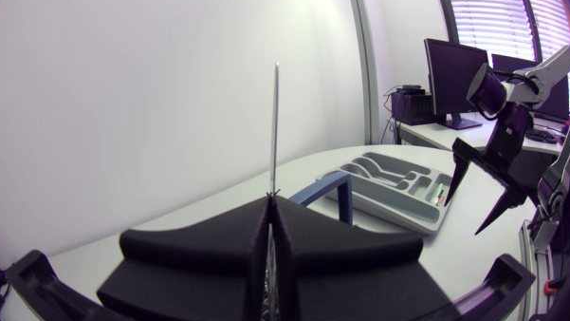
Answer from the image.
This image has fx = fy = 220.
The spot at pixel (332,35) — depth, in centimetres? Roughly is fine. 104 centimetres
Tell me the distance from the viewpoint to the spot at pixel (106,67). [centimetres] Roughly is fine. 39 centimetres
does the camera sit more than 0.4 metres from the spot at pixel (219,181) Yes
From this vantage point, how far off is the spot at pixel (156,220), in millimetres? 541 millimetres
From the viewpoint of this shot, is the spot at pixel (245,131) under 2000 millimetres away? Yes
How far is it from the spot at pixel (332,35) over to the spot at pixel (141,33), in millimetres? 971 millimetres
